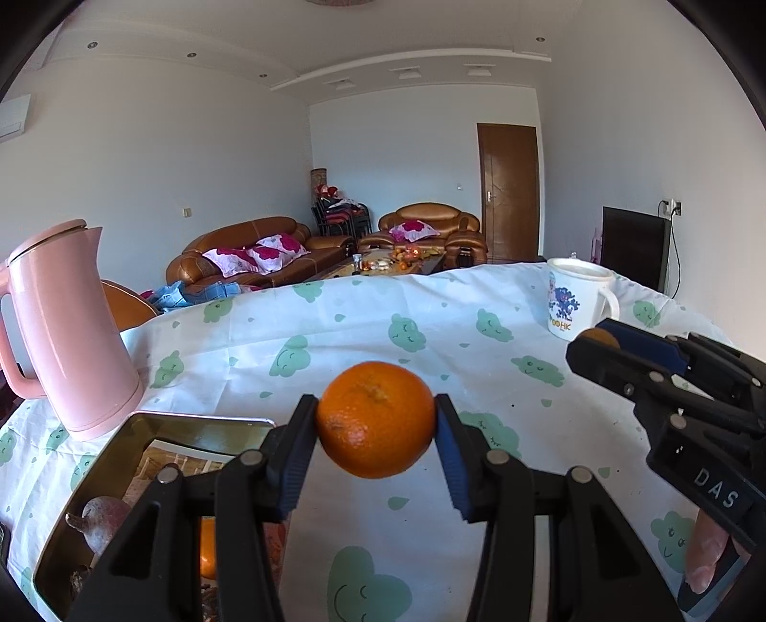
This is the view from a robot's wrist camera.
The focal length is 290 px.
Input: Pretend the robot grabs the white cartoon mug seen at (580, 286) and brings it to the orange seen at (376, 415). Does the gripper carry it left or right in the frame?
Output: left
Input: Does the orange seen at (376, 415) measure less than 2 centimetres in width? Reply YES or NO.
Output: NO
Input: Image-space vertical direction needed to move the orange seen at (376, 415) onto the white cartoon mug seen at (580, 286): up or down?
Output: up
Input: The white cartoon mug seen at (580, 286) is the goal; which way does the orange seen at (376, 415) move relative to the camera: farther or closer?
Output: farther
